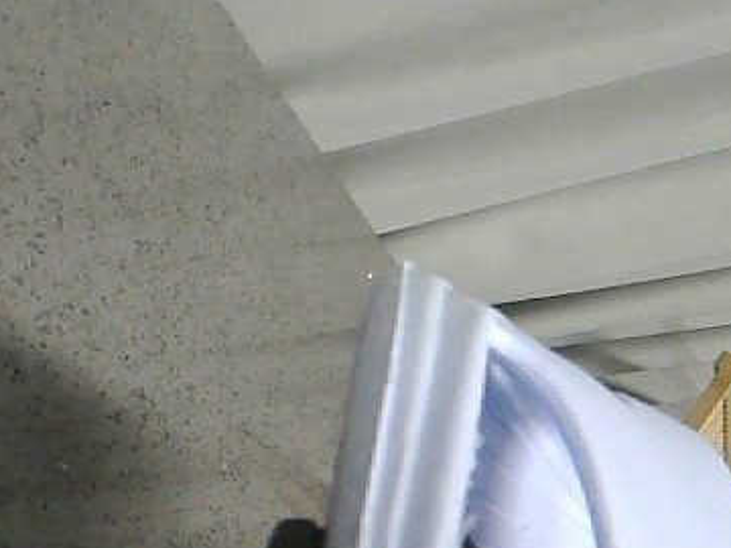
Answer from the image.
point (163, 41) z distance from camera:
47.0 cm
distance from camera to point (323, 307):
63.5 cm
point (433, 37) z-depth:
60.4 cm
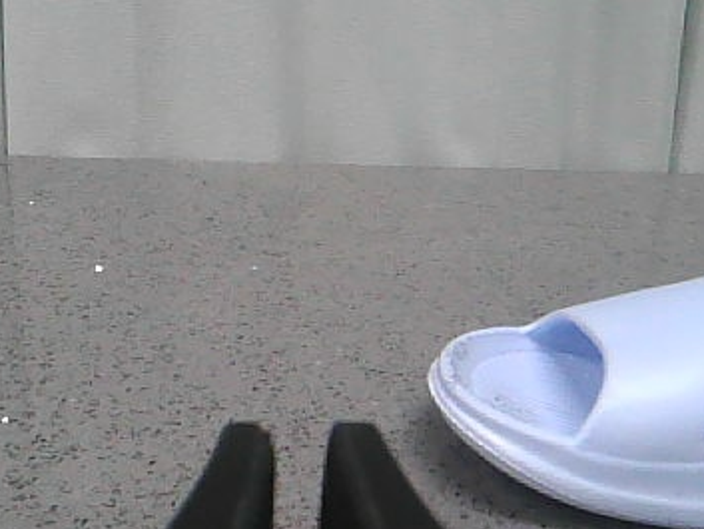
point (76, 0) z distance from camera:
57.9 cm
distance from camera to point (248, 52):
61.2 cm
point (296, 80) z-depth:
63.2 cm
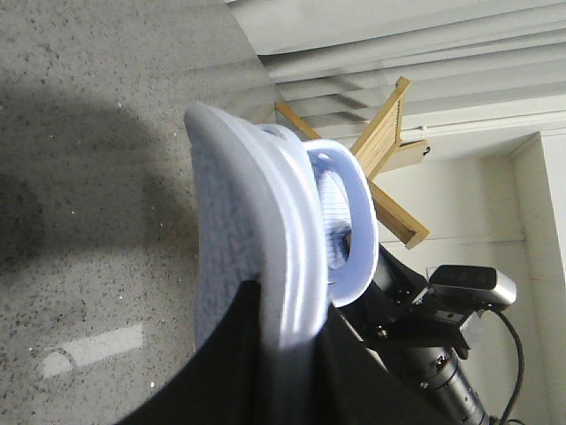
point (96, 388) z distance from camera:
28.9 cm
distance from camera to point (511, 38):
90.4 cm
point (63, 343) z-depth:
26.3 cm
